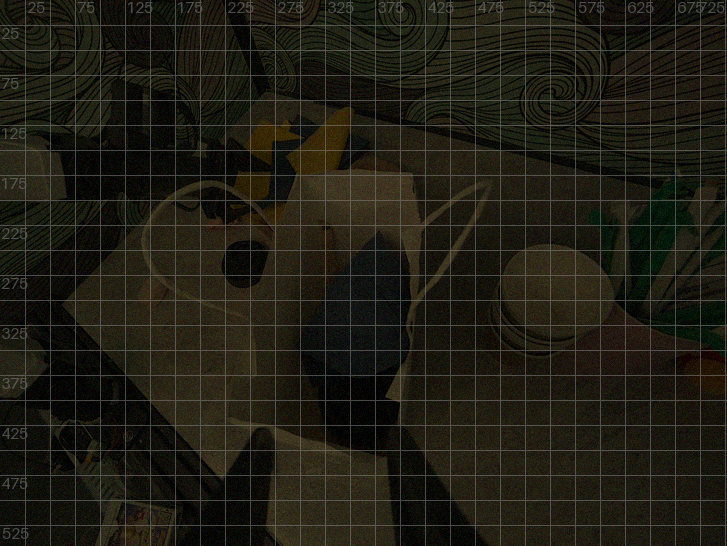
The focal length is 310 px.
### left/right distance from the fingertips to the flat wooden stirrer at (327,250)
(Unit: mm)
right by 4 mm

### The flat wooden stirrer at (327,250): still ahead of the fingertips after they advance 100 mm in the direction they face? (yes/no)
yes

